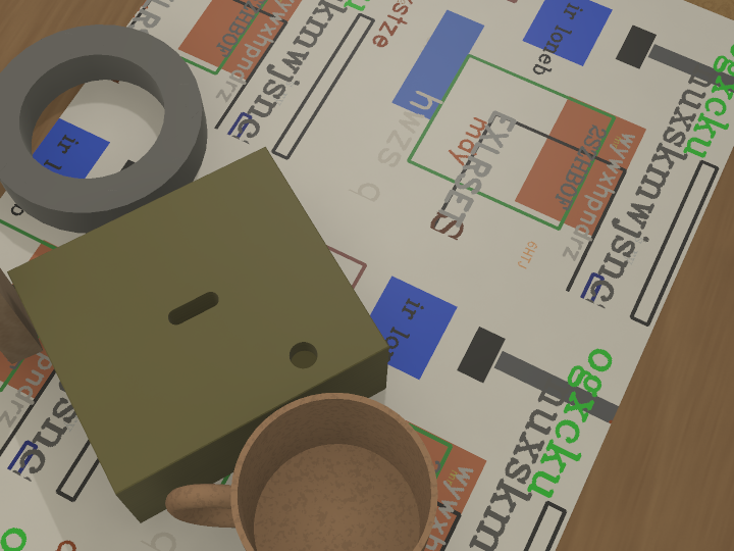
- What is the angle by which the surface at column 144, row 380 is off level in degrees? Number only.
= 0
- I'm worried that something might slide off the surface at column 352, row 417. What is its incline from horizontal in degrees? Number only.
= 89
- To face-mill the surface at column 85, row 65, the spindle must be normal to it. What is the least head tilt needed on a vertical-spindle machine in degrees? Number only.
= 90
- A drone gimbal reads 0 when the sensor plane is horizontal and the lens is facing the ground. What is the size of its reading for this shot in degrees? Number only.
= 24
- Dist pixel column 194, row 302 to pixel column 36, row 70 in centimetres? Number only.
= 18
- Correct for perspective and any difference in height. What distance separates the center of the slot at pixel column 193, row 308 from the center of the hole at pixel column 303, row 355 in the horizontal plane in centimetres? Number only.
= 5
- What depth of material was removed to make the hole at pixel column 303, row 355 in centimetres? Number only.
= 1
